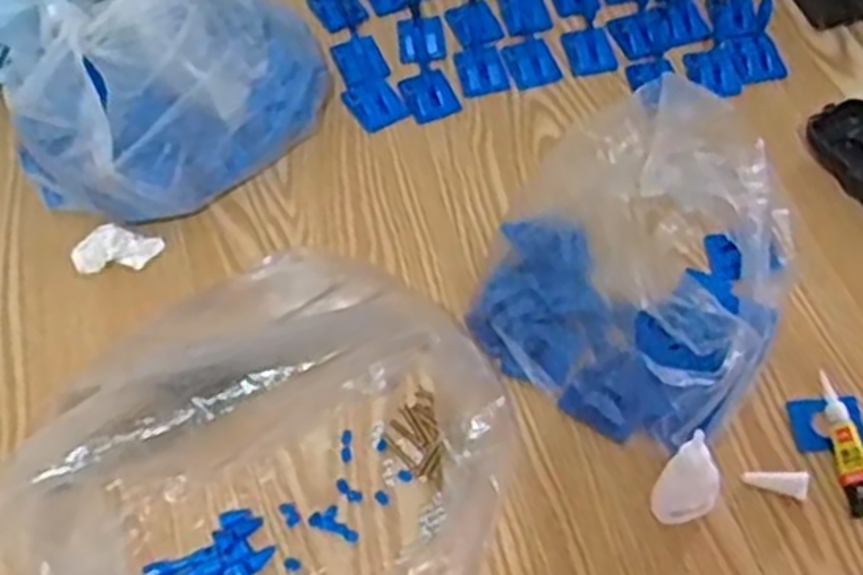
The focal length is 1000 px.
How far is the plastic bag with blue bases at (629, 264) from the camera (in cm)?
58.7
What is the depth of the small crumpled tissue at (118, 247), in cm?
61.9
